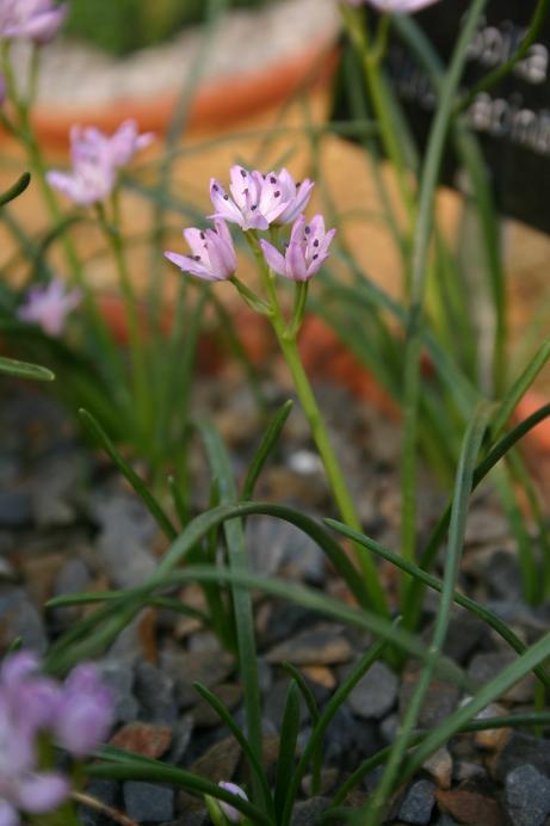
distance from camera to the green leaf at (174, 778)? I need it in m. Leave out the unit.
0.319
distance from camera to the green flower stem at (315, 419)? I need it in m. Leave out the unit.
0.369
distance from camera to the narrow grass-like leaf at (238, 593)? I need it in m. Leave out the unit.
0.369
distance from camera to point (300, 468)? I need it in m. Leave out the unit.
0.518
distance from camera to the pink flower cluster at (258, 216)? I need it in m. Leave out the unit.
0.334
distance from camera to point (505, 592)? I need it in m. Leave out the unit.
0.436
